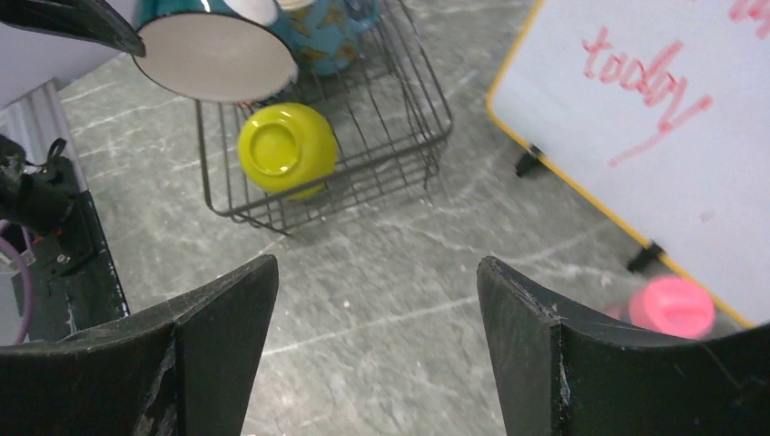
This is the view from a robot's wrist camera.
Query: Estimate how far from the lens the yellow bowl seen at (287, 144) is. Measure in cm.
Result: About 41.9 cm.
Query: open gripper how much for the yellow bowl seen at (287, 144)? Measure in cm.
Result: About 10.7 cm.
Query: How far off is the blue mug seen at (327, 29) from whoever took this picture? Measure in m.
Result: About 0.481 m.
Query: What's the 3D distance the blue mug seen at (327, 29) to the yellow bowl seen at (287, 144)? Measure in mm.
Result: About 168 mm.
